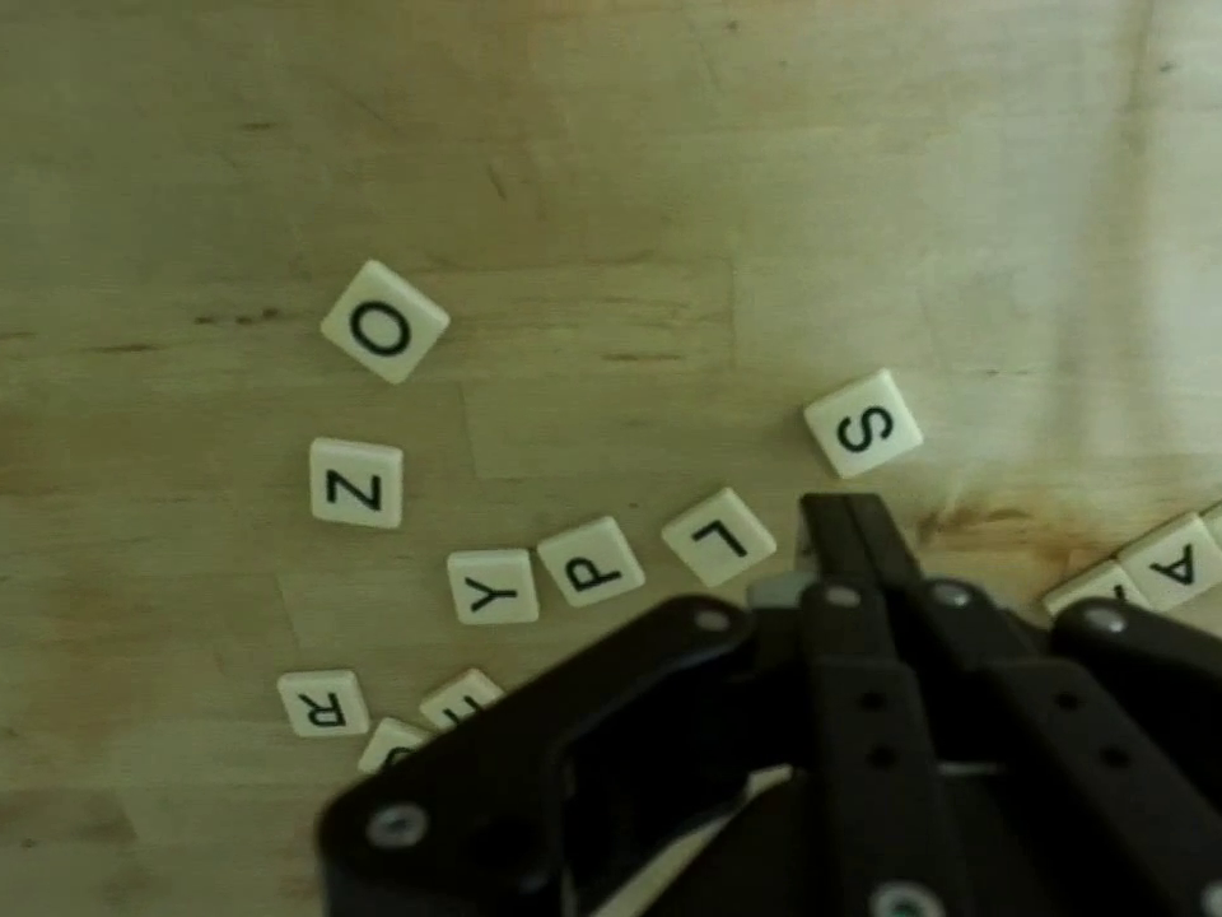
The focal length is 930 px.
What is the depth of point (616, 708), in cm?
10.2
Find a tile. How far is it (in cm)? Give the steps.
Pixel: (719, 539)
Edges: (686, 563), (754, 514)
Span in pixels = sqrt((754 - 686)^2 + (563 - 514)^2) = 84 px
Actual span ≈ 1.9 cm
Distance from the camera = focal length * actual span / span in pixels = 930 * 1.9 / 84 = 21.0 cm
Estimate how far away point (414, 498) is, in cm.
20.5
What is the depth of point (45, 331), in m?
0.187
